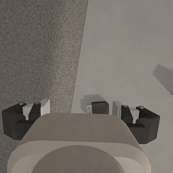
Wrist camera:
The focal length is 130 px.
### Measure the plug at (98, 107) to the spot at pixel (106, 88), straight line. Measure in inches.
approx. 1.8 inches

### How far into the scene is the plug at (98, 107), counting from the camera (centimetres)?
approx. 29.6 centimetres

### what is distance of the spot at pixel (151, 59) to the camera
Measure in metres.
approx. 0.279 metres

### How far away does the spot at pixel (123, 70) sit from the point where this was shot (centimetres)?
approx. 28.6 centimetres

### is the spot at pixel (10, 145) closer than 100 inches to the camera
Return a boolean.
true

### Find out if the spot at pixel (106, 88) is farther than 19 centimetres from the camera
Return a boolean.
true

